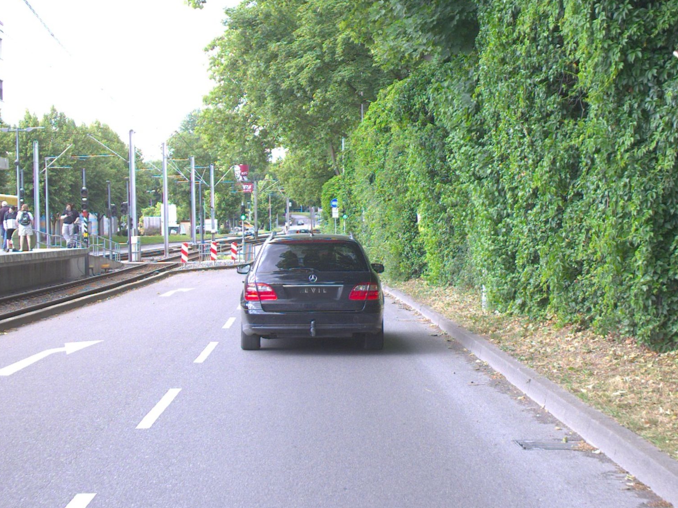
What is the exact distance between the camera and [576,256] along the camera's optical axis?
17863 mm

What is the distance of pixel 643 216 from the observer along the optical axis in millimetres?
14980

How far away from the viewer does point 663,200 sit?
48.0 feet

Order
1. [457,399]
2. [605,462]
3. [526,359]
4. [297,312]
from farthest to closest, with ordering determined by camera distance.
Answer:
[297,312] → [526,359] → [457,399] → [605,462]

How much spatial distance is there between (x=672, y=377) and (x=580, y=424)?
2.00 m

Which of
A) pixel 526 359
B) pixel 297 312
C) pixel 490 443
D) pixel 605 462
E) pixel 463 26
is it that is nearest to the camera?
pixel 605 462

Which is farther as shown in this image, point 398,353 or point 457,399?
point 398,353

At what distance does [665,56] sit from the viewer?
14705 millimetres

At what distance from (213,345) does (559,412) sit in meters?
8.31

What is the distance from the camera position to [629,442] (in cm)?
1012

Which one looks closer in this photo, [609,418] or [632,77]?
[609,418]

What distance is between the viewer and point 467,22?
2135cm

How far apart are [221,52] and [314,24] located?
1779cm

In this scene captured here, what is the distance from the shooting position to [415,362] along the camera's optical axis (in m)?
18.0

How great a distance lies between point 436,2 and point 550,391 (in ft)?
30.9

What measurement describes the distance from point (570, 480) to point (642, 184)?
233 inches

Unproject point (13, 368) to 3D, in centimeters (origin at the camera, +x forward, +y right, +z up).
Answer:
(1729, -364, -127)

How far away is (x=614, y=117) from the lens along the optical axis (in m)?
15.7

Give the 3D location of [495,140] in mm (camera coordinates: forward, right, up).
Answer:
(22656, 2292, 1651)

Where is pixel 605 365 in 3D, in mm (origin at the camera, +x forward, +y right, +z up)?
(14985, 2575, -1072)

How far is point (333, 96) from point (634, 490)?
5363 cm

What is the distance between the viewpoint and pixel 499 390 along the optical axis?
1494 centimetres
